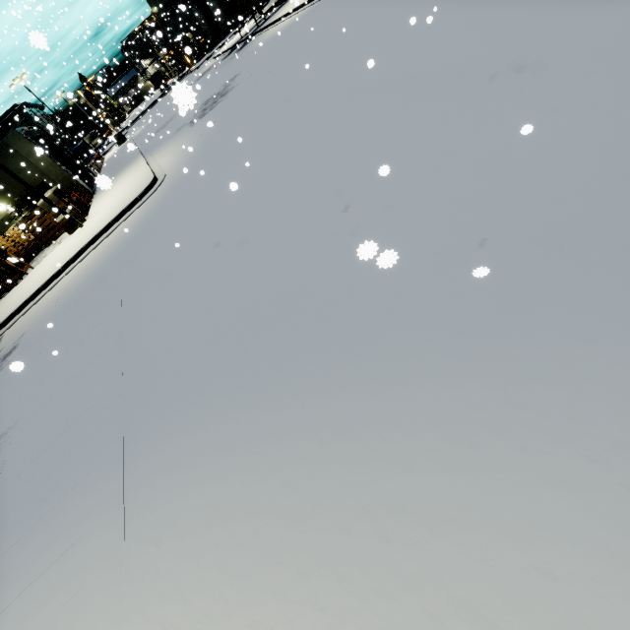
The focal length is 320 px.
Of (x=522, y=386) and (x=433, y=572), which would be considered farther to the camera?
(x=522, y=386)

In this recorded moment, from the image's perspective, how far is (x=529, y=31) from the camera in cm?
480

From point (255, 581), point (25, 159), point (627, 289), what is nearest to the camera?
point (627, 289)

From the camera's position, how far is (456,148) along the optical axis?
4113 mm

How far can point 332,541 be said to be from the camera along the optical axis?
2277 millimetres

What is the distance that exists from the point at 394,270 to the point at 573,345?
5.65 ft

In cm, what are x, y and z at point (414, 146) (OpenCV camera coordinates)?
(148, -250, 466)

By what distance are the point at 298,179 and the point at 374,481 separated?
18.0 ft

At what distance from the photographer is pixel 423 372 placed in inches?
103

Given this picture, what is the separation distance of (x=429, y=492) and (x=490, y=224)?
2513 mm

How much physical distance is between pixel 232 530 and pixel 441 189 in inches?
165

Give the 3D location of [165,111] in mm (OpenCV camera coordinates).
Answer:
(-16689, -22747, 35250)

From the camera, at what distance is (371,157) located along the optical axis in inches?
203

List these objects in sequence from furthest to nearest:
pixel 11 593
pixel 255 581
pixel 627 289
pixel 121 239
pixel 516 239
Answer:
pixel 121 239
pixel 11 593
pixel 516 239
pixel 255 581
pixel 627 289

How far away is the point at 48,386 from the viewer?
6.87m

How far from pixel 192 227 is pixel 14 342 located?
8.52 m

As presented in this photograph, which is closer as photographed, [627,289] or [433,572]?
[433,572]

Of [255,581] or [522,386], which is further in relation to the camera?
[255,581]

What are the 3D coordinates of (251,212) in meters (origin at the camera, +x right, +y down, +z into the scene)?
(-1.30, -2.11, 6.46)

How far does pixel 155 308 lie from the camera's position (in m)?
6.25

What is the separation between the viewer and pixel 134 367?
5316mm

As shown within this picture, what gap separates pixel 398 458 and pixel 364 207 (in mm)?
3344

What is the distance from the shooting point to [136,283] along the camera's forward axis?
7711 mm
